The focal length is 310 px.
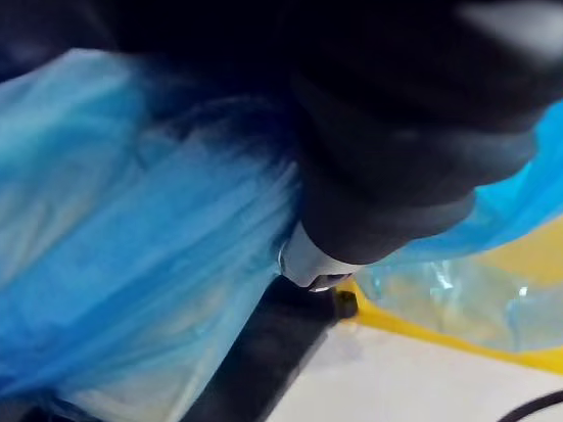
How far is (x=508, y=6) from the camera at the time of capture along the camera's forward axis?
8.2 centimetres

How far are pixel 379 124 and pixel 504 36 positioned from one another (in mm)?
50

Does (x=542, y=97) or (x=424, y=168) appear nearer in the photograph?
(x=542, y=97)

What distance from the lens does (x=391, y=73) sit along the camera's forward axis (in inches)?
2.81

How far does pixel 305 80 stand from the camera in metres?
0.072

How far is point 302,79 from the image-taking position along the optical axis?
0.238 ft

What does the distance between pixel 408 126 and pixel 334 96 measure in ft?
0.062

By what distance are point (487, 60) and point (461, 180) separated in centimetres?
3.8

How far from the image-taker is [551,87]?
67mm

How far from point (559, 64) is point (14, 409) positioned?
0.874 ft

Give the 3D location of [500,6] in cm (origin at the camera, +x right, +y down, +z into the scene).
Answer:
(6.0, -5.6, 8.2)

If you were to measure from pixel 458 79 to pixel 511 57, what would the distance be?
0.014 m

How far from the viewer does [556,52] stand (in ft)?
0.259

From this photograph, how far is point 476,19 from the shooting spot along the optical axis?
3.09 inches

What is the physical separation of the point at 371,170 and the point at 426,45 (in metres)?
0.032

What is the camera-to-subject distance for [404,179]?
90 mm

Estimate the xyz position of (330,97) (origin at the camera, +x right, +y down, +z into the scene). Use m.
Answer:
(0.012, -0.026, 0.073)

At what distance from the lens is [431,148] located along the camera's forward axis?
0.087m

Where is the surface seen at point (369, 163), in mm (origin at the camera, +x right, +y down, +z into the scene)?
(24, -13, 84)
